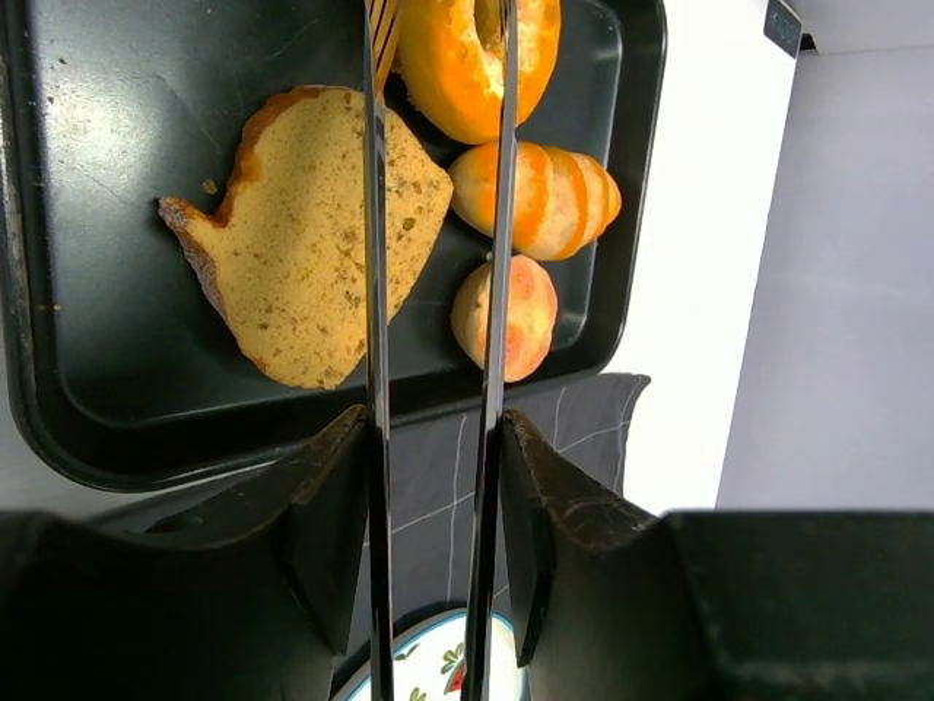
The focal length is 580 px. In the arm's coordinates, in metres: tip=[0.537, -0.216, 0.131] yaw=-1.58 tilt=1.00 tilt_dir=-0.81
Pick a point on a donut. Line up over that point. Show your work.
Donut: pixel (475, 60)
Spot straight below the gripper: (265, 361)
Error right in the image ≈ 0.091 m
Error up in the image ≈ 0.111 m
Image right, in the arm's axes = (cos(yaw), sin(yaw)) = (cos(-1.58), sin(-1.58)) = (-0.009, -1.000)
Image up, in the arm's axes = (-sin(yaw), cos(yaw)) = (1.000, -0.009)
Move = error right × image right + error up × image up = 0.091 × (-0.009, -1.000) + 0.111 × (1.000, -0.009) = (0.110, -0.092) m
Goal = tip + move = (0.537, -0.216) + (0.110, -0.092) = (0.647, -0.308) m
Distance to move = √(0.110² + (-0.092)²) = 0.143 m
Lined up before moving (within 0.02 m)? 0.143 ≥ 0.02, so no
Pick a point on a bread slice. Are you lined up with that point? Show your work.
Bread slice: pixel (314, 241)
Spot straight below the gripper: (265, 361)
Error right in the image ≈ 0.023 m
Error up in the image ≈ 0.042 m
Image right, in the arm's axes = (cos(yaw), sin(yaw)) = (cos(-1.58), sin(-1.58)) = (-0.009, -1.000)
Image up, in the arm's axes = (-sin(yaw), cos(yaw)) = (1.000, -0.009)
Move = error right × image right + error up × image up = 0.023 × (-0.009, -1.000) + 0.042 × (1.000, -0.009) = (0.042, -0.023) m
Goal = tip + move = (0.537, -0.216) + (0.042, -0.023) = (0.579, -0.239) m
Distance to move = √(0.042² + (-0.023)²) = 0.048 m
Lined up (within 0.02 m)? 0.048 ≥ 0.02, so no
